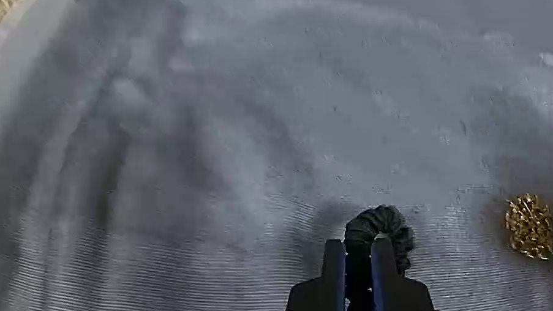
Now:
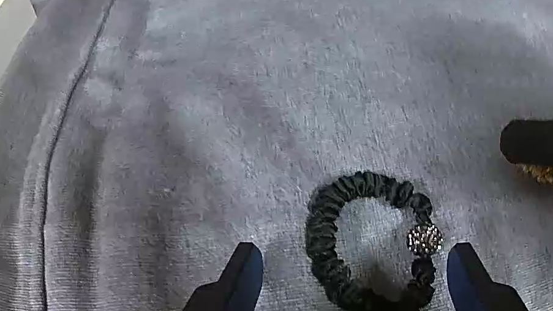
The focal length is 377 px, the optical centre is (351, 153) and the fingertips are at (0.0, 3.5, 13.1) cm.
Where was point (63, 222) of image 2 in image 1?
[77, 218]
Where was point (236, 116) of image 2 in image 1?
[262, 148]
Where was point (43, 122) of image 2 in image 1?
[67, 111]
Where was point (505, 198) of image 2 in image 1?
[500, 266]
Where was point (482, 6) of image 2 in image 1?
[506, 74]
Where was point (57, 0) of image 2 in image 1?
out of view
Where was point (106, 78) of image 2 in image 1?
[137, 81]
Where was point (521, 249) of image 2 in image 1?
out of view
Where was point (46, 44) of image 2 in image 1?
[80, 32]
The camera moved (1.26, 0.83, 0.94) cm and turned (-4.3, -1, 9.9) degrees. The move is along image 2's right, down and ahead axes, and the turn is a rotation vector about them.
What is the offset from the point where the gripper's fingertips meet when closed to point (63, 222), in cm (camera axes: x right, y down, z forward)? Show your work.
In image 1: (77, 218)
Lens distortion: too large to triangulate
Depth by eye ≈ 12.2 cm
Right of the camera ≈ -12.1 cm
Down from the camera ≈ 2.9 cm
Offset = (right, down, depth) - fingertips = (-12.1, 2.9, 12.2) - (0.0, 3.5, 13.1) = (-12.1, -0.6, -0.9) cm
Is that point where the fingertips would close? no
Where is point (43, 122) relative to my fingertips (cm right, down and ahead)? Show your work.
In image 1: (67, 111)
Lens distortion: too large to triangulate
Depth by eye ≈ 14.5 cm
Right of the camera ≈ -15.9 cm
Down from the camera ≈ -1.6 cm
Offset = (right, down, depth) - fingertips = (-15.9, -1.6, 14.5) - (0.0, 3.5, 13.1) = (-15.9, -5.1, 1.4) cm
Is that point where the fingertips would close? no
